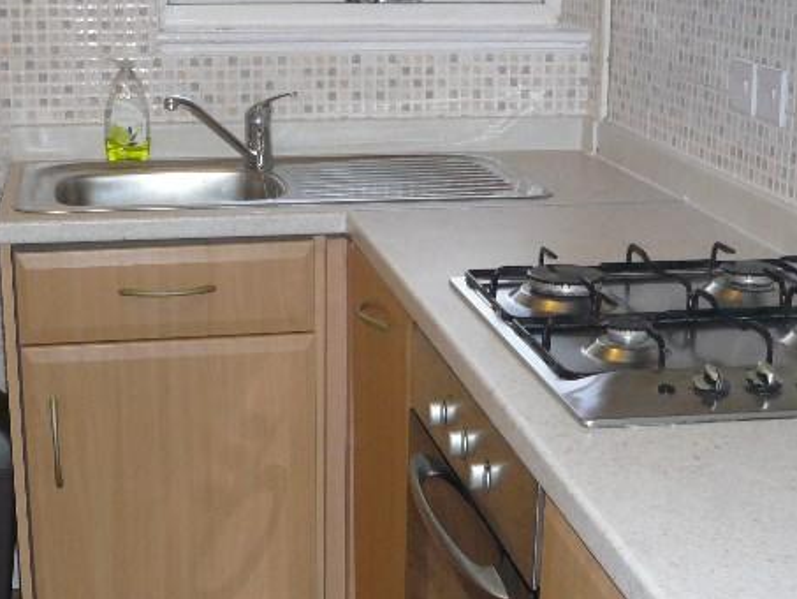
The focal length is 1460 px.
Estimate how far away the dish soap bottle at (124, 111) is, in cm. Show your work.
Edges: (125, 60), (128, 162)
True span ≈ 19.7 cm
Span in pixels = √((128 - 125)² + (162 - 60)²) = 102 px
Depth = focal length · true span / span in pixels = 1460 · 19.7 / 102 = 282.0 cm
